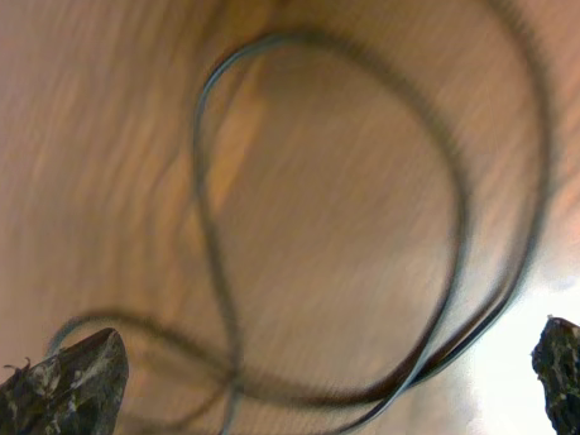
Q1. What is the true 3D distance from the surface at (x=188, y=139) to the surface at (x=108, y=114) in cm? Reply in plain English.
A1. It comes to 5.5 cm.

Q2. At what distance from the camera does the surface at (x=108, y=114) appear in cm? Reply in plain English.
A2. Looks like 25.3 cm.

Q3. Which object, the surface at (x=188, y=139) or the surface at (x=475, y=134), has more distance to the camera? Reply in plain English.
A3. I'd go with the surface at (x=188, y=139).

Q4. Tell me the distance from the viewpoint to the surface at (x=350, y=258). Report lengths in cm. Reply in plain English.
A4. About 22.5 cm.

Q5. Please compare the surface at (x=49, y=424) and the surface at (x=578, y=300) and say which is nearer to the camera. Reply in plain English.
A5. That would be the surface at (x=49, y=424).

Q6. Report the depth value at the surface at (x=440, y=77). Report lengths in cm. Reply in plain English.
A6. The depth is 19.8 cm.

Q7. Estimate the real-world distance between the surface at (x=578, y=300) and the surface at (x=350, y=258). Report lengths in cm. Reply in plain English.
A7. I get 11.7 cm.

